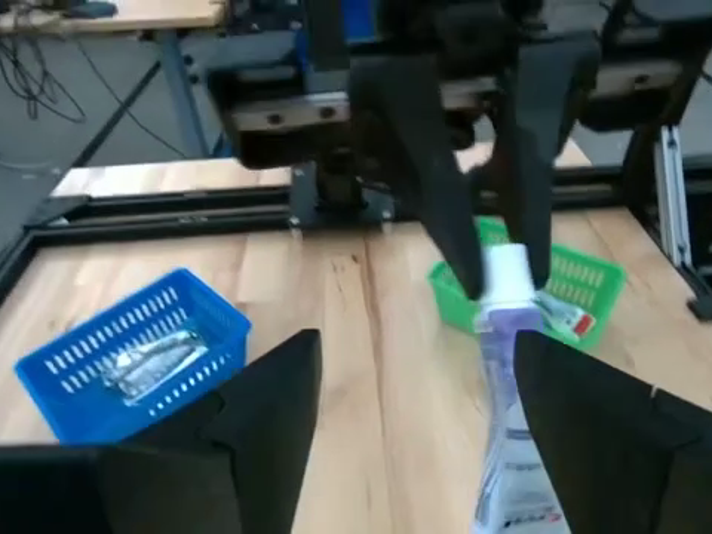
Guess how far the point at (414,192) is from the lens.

16.3 centimetres

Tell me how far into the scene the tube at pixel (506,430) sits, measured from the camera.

13.0 centimetres

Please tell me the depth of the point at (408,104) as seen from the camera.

15.5 centimetres

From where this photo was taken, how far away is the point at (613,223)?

56.9 centimetres

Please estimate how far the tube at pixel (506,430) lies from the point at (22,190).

276.9 centimetres

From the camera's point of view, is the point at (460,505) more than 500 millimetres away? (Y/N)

N

